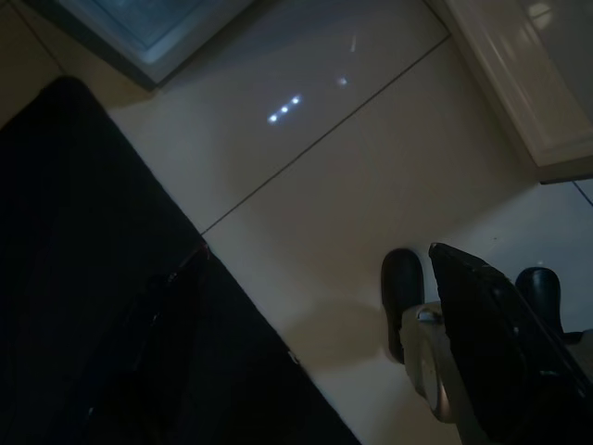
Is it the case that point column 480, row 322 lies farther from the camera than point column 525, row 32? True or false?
False

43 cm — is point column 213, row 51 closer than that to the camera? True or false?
False

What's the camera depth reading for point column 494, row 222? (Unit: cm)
Approximately 61.6 cm

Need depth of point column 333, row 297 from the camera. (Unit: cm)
Approximately 64.8 cm

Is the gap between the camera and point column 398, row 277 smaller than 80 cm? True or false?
True

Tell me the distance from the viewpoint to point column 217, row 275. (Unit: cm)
Approximately 65.2 cm

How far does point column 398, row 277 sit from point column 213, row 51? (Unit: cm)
Approximately 48.9 cm

